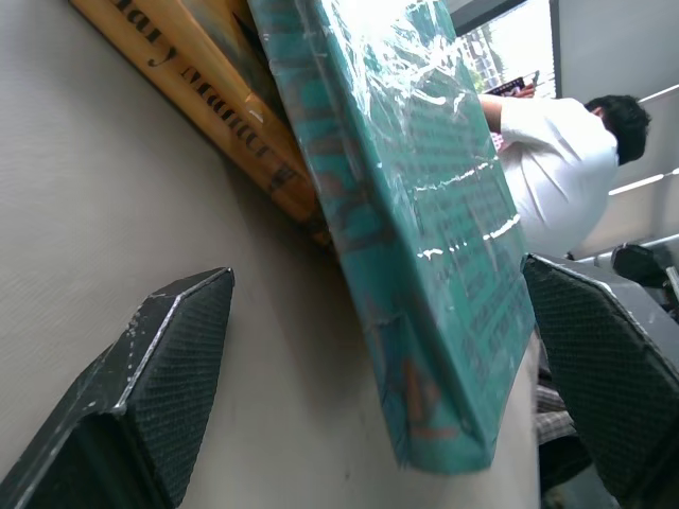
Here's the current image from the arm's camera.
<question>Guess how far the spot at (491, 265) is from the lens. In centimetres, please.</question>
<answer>15.9 centimetres</answer>
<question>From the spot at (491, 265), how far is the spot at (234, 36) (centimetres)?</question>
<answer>11.7 centimetres</answer>
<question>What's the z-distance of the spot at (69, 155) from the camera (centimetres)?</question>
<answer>8.2 centimetres</answer>
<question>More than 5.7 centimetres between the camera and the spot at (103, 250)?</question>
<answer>Yes</answer>
